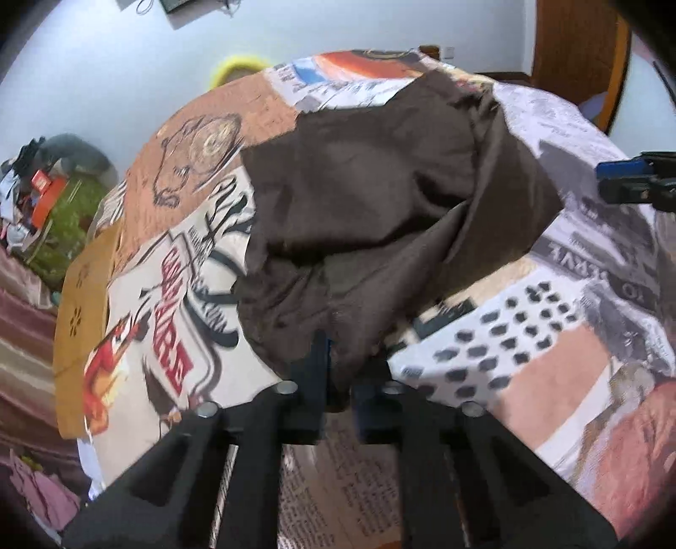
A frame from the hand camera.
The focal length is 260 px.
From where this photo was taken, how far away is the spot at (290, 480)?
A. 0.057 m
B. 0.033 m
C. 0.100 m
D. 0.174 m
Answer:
C
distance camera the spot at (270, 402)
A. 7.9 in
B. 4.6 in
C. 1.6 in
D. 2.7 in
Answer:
D
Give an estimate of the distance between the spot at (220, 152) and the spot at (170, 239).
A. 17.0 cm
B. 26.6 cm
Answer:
A
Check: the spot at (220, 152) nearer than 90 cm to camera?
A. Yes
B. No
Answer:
A
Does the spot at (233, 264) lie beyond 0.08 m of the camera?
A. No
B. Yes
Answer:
B
